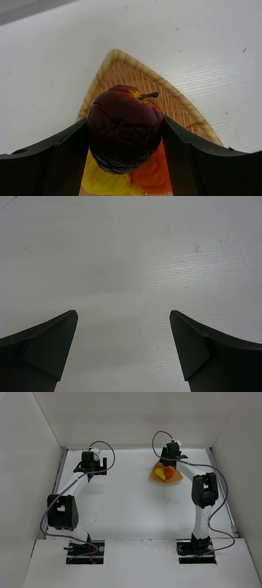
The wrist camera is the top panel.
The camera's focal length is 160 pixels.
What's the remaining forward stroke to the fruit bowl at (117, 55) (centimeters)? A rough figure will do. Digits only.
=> 7
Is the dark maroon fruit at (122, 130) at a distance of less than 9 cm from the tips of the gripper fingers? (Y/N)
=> Y
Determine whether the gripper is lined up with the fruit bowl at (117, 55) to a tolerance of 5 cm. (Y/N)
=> Y
